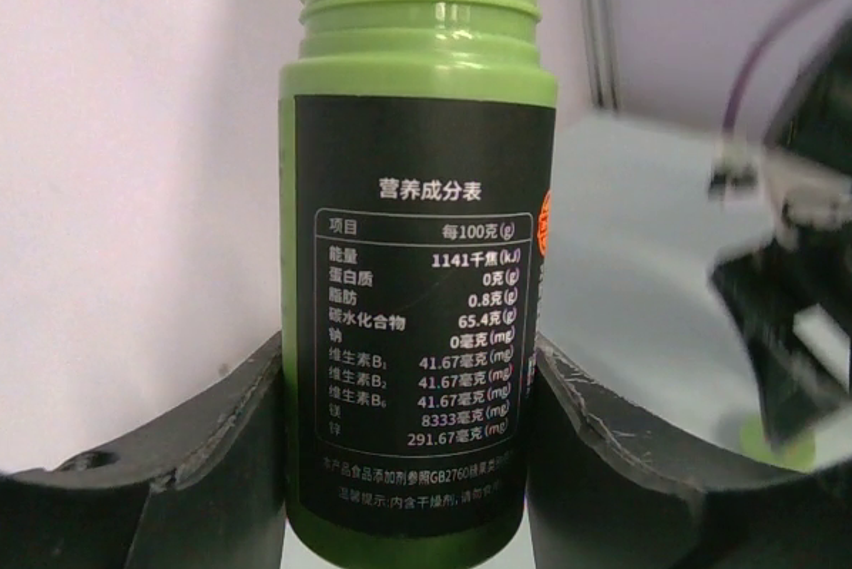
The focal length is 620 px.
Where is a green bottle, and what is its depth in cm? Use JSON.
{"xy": [415, 87], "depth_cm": 8.7}
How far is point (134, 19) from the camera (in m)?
0.525
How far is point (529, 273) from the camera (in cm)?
10.2
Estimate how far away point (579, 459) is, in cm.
9.4
